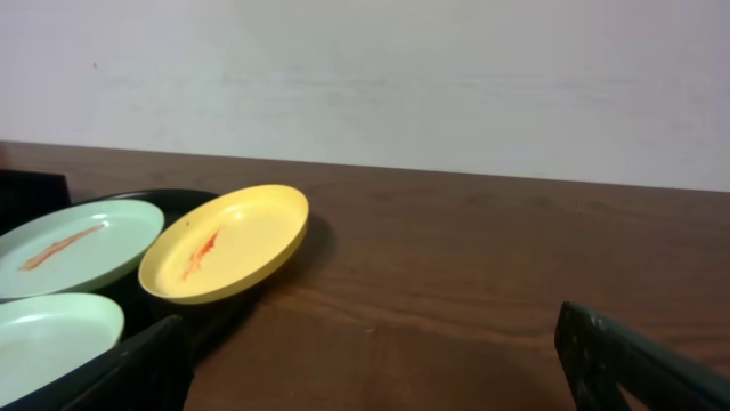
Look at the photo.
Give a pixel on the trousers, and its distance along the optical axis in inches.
Trousers not found.

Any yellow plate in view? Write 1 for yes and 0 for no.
1

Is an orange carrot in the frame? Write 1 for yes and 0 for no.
0

